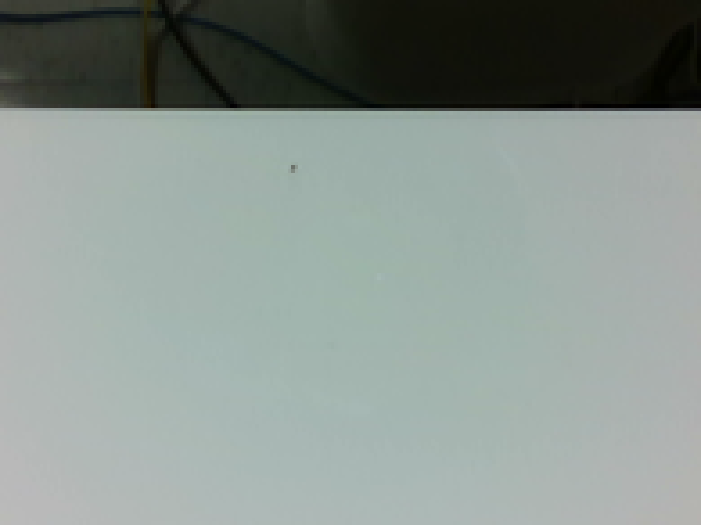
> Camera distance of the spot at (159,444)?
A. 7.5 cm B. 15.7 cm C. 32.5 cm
C. 32.5 cm
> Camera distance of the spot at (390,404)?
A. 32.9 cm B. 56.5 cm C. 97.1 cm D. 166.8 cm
A. 32.9 cm
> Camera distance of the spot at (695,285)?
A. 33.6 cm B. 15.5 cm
A. 33.6 cm
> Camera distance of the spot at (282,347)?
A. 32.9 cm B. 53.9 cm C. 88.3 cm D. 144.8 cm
A. 32.9 cm
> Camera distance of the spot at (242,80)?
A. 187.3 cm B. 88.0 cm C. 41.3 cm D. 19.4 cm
B. 88.0 cm
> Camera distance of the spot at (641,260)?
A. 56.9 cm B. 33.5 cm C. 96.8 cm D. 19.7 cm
B. 33.5 cm
